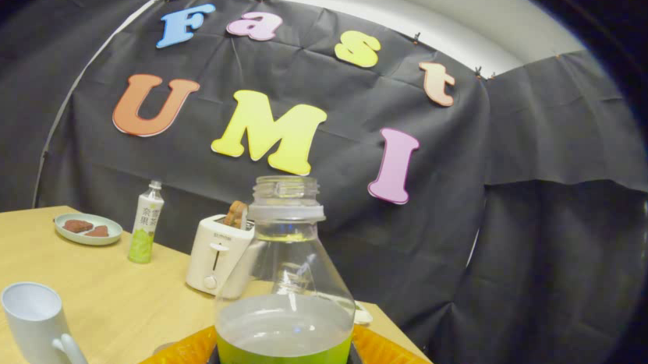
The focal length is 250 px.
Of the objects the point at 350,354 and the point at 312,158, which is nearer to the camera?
the point at 350,354

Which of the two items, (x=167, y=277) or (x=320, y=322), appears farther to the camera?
(x=167, y=277)

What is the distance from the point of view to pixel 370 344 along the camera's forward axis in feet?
0.312

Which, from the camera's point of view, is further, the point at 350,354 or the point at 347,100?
the point at 347,100

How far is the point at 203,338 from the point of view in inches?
3.54

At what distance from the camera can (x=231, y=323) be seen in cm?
7.7

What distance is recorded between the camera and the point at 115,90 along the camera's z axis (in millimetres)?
678

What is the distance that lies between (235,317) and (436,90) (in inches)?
47.48

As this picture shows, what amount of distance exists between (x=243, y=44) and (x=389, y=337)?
121.8 cm

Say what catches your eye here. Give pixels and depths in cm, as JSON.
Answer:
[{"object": "white toaster", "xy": [218, 254], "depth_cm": 42.4}, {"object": "green label", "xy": [146, 223], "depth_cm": 44.4}, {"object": "pale green plate", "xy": [87, 228], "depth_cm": 43.5}, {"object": "wooden table", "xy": [115, 305], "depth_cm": 24.1}]

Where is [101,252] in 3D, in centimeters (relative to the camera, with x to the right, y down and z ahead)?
(-51.0, 16.3, 38.6)

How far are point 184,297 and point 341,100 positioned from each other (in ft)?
2.821

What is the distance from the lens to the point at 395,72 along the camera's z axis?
978 mm

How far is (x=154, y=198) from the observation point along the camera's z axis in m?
0.460

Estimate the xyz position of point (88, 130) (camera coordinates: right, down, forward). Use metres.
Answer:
(-0.874, -0.296, 0.625)

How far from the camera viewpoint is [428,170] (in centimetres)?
91.0

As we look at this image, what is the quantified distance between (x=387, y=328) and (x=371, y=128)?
74.1 centimetres

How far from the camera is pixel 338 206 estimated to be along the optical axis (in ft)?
2.661
